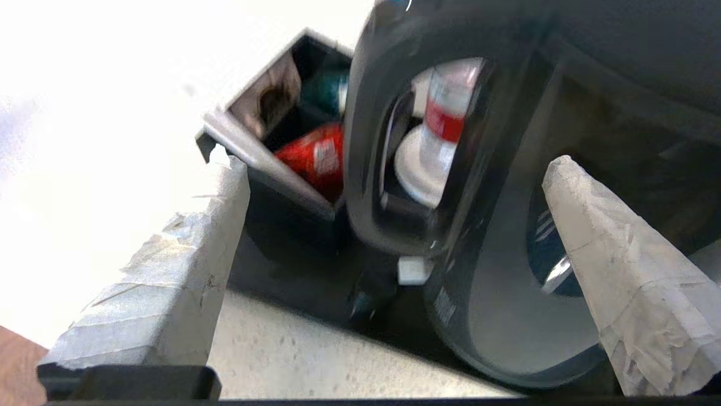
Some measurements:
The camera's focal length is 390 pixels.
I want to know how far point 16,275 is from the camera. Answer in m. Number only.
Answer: 0.311
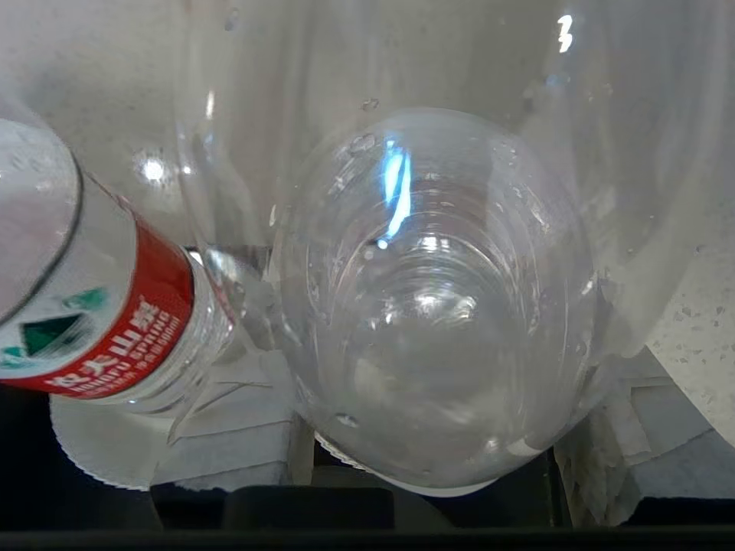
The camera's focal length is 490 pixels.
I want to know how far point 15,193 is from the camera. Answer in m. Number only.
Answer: 0.105
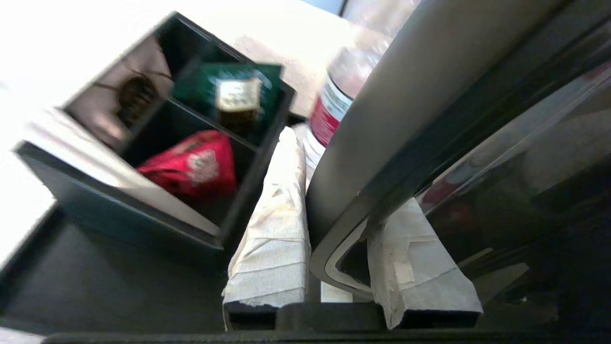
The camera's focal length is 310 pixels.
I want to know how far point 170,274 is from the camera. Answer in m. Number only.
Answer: 0.226
